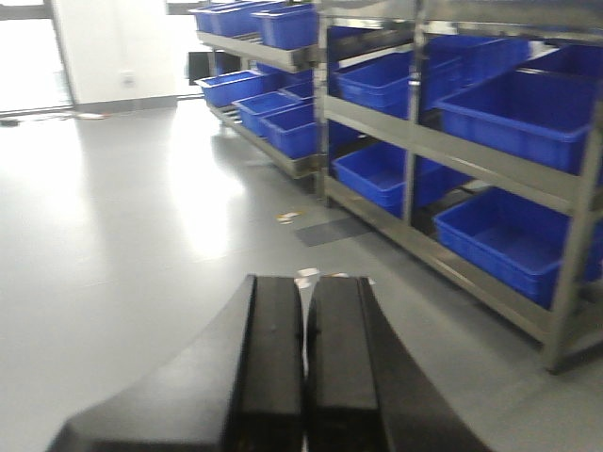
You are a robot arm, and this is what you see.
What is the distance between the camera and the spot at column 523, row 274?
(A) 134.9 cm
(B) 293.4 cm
A
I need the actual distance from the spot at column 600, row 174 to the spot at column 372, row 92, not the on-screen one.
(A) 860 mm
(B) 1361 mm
A
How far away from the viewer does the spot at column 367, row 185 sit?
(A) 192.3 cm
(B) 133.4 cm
A
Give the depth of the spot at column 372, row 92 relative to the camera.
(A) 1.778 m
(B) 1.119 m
A
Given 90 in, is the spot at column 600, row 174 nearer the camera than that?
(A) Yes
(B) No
A
